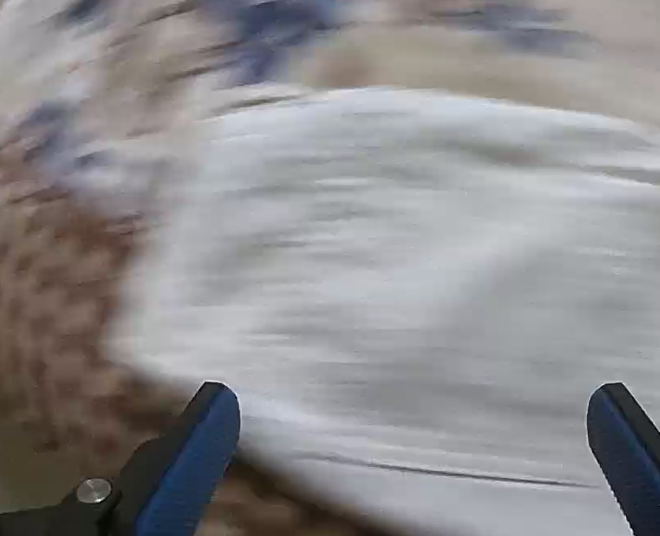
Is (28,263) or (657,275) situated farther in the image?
(28,263)

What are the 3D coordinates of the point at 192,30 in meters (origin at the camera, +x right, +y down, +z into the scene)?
(-0.115, -0.185, 0.355)

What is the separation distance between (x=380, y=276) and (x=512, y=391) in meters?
0.091

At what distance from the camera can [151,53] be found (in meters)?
0.362

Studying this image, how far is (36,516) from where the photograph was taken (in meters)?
0.072

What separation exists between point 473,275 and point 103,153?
27.9 cm

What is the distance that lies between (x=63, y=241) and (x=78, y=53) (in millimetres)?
187

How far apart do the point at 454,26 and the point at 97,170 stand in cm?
27.7

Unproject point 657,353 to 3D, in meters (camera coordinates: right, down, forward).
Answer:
(0.176, 0.049, 0.226)

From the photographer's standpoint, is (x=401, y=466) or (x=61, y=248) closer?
(x=401, y=466)

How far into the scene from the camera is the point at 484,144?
0.261m

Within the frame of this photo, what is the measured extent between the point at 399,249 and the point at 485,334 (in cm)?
6.3

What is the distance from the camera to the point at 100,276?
12.51 inches

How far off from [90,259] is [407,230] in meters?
0.220

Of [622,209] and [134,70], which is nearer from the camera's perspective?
[622,209]

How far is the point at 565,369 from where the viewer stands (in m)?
0.233

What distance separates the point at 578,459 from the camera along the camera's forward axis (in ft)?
0.713

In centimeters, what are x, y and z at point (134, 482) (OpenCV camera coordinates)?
(-3.8, 4.0, 8.4)

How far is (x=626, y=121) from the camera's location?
255mm

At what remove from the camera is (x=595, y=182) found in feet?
0.798

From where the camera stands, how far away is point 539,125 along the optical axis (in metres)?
0.255
